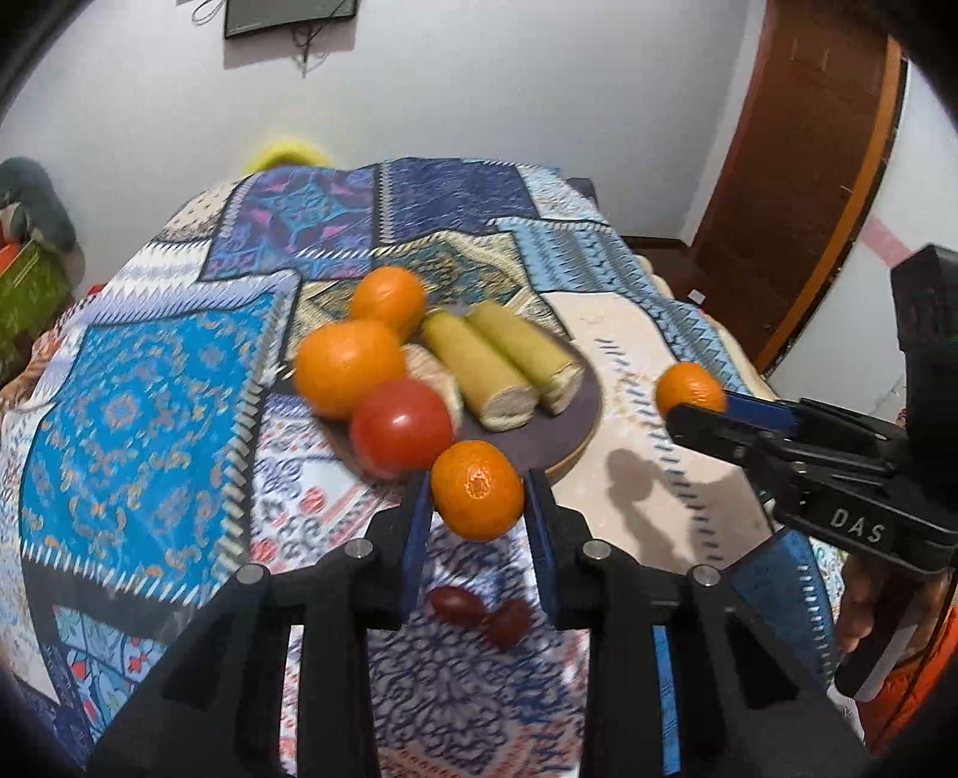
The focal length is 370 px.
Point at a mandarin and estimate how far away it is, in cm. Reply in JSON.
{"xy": [478, 489], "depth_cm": 10.4}
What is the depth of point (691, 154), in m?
1.425
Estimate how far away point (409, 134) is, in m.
1.008
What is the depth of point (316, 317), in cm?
29.3
